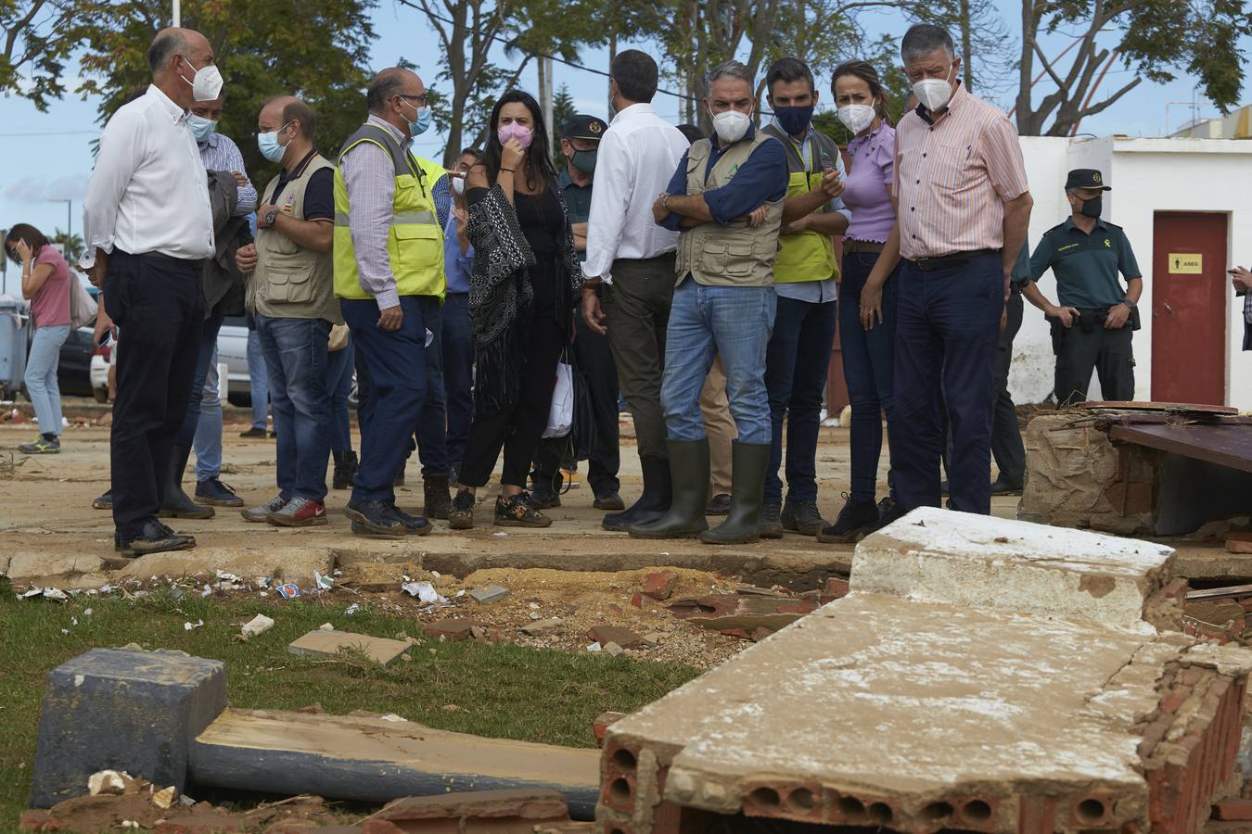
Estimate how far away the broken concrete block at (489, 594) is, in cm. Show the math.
Edges: (470, 597), (508, 590)
Physical size ≈ 15.6 cm
Apparent size = √((508 − 470)² + (597 − 590)²) = 39 px
Focal length ≈ 1520 px
Depth = focal length × physical size / apparent size = 1520 × 15.6 / 39 = 608.0 cm
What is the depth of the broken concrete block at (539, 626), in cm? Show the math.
Edges: (522, 631), (562, 620)
Physical size ≈ 15.9 cm
Apparent size = √((562 − 522)² + (631 − 620)²) = 41 px
Depth = focal length × physical size / apparent size = 1520 × 15.9 / 41 = 589.5 cm
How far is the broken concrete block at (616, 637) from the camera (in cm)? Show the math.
Edges: (588, 632), (642, 640)
Physical size ≈ 20.0 cm
Apparent size = √((642 − 588)² + (640 − 632)²) = 55 px
Depth = focal length × physical size / apparent size = 1520 × 20.0 / 55 = 552.7 cm
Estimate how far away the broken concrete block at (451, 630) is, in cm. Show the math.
Edges: (422, 629), (474, 629)
Physical size ≈ 19.0 cm
Apparent size = 474 − 422 = 52 px
Depth = focal length × physical size / apparent size = 1520 × 19.0 / 52 = 555.4 cm
